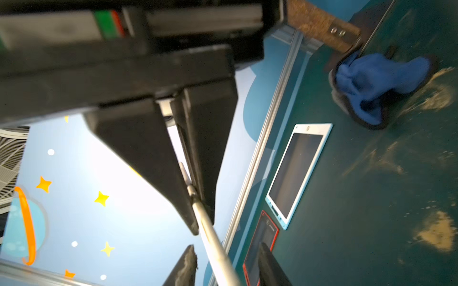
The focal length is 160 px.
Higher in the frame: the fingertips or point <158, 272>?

The fingertips.

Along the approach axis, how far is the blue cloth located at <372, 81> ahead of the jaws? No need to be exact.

About 221 millimetres.

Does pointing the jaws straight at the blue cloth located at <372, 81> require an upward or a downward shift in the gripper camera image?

Up.

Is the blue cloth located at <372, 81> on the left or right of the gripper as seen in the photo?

Right.

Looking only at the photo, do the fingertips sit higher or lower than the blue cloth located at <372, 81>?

Lower.

